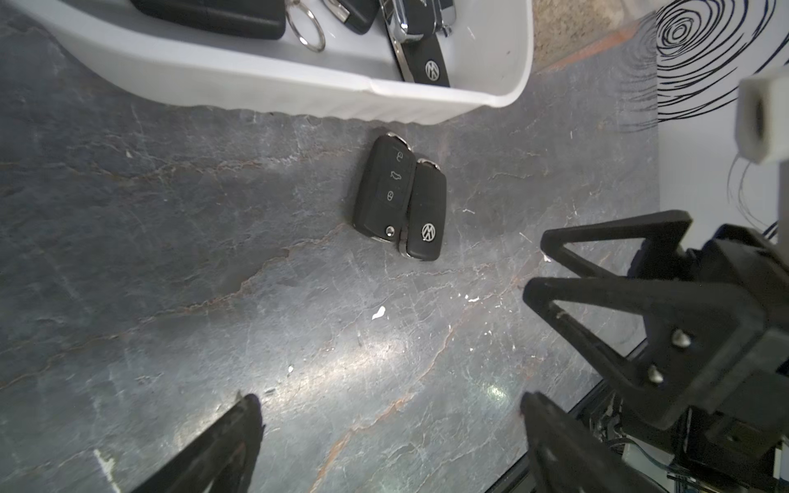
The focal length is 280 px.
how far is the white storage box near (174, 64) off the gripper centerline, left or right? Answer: Maybe 6 centimetres left.
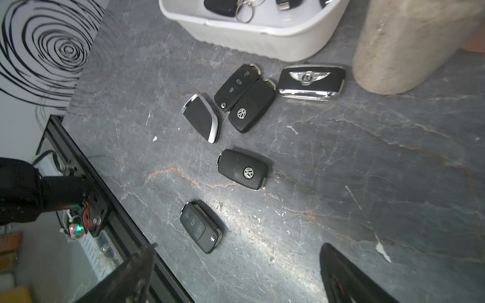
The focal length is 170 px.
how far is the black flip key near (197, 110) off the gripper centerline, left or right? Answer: Maybe 6 centimetres left.
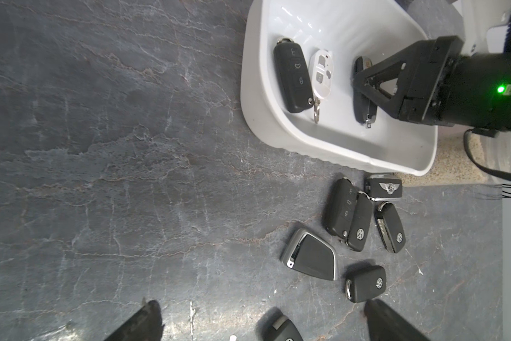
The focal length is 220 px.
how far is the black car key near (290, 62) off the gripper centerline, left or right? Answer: Maybe 3 centimetres right.
